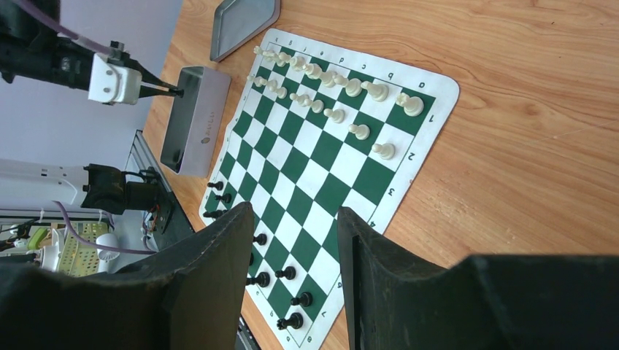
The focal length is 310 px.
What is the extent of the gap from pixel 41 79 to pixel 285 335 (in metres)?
0.440

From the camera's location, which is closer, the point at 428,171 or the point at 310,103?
the point at 428,171

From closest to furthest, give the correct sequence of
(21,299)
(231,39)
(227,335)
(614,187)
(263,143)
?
(21,299) < (227,335) < (614,187) < (263,143) < (231,39)

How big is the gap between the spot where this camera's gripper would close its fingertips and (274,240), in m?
0.262

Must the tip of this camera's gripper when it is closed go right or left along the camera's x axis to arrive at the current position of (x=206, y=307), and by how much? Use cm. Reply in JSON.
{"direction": "left", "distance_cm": 2.0}

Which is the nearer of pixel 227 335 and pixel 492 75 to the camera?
pixel 227 335

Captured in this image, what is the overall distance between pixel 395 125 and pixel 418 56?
6.7 centimetres

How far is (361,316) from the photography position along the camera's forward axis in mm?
79

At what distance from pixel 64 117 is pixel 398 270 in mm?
977

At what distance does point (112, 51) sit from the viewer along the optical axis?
0.368 meters

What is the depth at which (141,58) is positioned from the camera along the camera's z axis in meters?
0.816

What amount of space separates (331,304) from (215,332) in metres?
0.259

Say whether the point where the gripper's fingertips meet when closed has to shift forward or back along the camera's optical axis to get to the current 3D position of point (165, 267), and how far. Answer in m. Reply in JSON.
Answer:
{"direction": "back", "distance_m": 0.074}

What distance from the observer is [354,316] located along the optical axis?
92mm

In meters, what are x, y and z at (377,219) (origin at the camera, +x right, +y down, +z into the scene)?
(0.067, 0.044, 0.298)

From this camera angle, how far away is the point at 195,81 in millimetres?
545

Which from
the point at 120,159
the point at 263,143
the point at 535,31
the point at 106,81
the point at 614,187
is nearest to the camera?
the point at 614,187

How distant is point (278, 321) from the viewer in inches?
13.20

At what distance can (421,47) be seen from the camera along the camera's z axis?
0.955 feet

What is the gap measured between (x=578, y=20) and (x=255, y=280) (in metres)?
0.394

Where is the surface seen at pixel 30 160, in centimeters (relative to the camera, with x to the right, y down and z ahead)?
(-70.7, -3.4, 79.3)

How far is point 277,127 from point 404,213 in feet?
0.727

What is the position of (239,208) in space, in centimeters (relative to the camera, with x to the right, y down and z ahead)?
(-2.9, 1.6, 13.7)

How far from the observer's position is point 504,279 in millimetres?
32

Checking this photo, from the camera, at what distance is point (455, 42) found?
268 millimetres

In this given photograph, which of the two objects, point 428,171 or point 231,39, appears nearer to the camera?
point 428,171

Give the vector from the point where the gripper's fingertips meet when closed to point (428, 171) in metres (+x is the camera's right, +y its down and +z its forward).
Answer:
(0.112, -0.019, 0.121)
